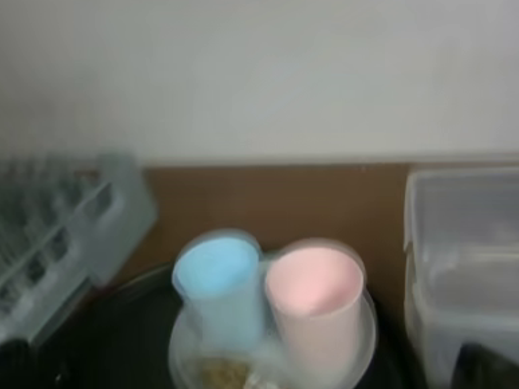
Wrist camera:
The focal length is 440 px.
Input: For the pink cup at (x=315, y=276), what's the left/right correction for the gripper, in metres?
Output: Right: 0.061 metres
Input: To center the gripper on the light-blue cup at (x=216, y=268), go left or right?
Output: Left
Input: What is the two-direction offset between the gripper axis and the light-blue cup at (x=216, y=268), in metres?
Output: Left: 0.025 metres, then down: 0.150 metres
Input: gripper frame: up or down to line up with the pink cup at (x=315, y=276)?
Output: Down
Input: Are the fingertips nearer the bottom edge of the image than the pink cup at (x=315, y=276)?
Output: Yes
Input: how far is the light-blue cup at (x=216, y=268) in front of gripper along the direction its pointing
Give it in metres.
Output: Roughly 0.265 metres
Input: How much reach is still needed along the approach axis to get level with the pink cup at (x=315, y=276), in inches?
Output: Roughly 9.3 inches
